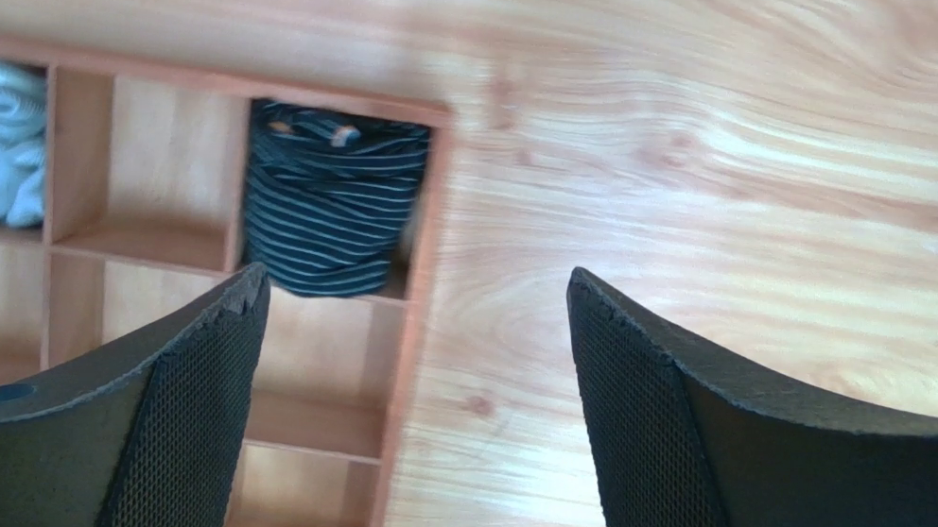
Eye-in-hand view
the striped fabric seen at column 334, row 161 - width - 7.2 cm.
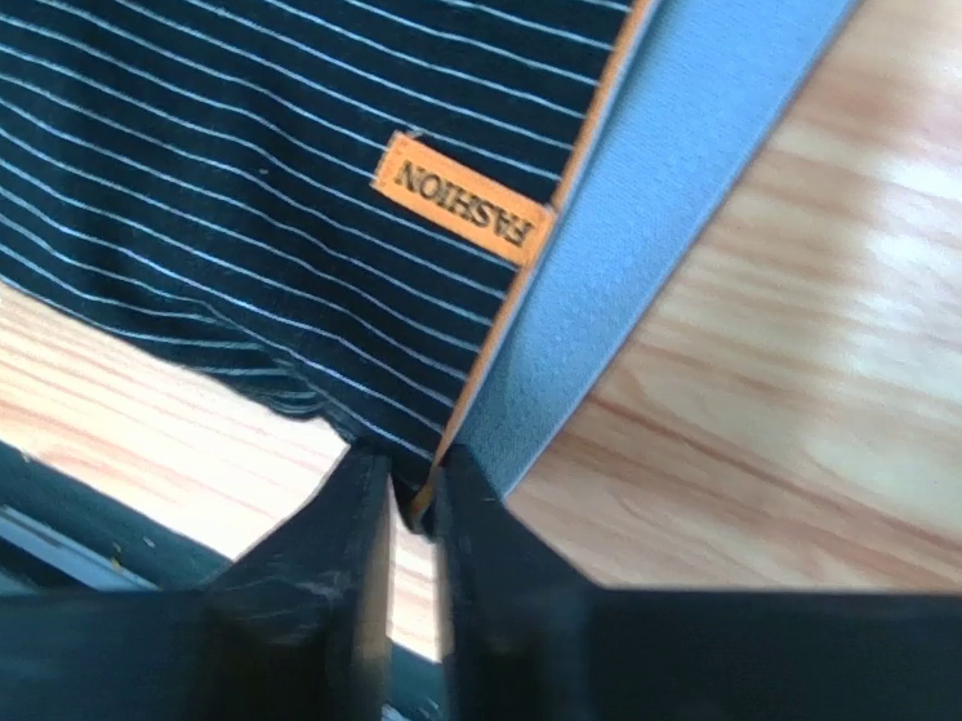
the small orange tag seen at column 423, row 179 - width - 1.0 cm.
